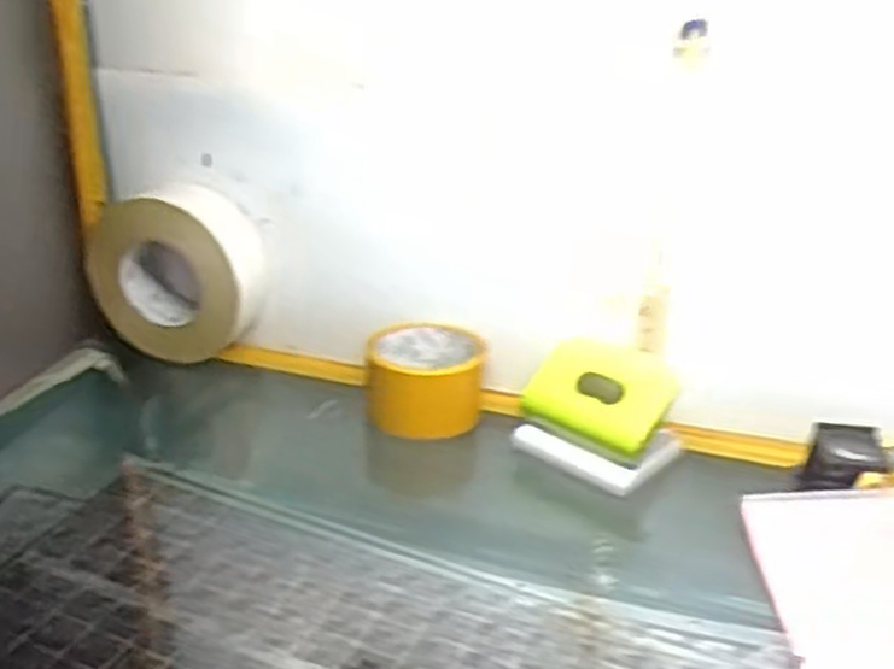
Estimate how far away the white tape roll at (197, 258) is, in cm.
77.8
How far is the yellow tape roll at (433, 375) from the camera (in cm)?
72.6
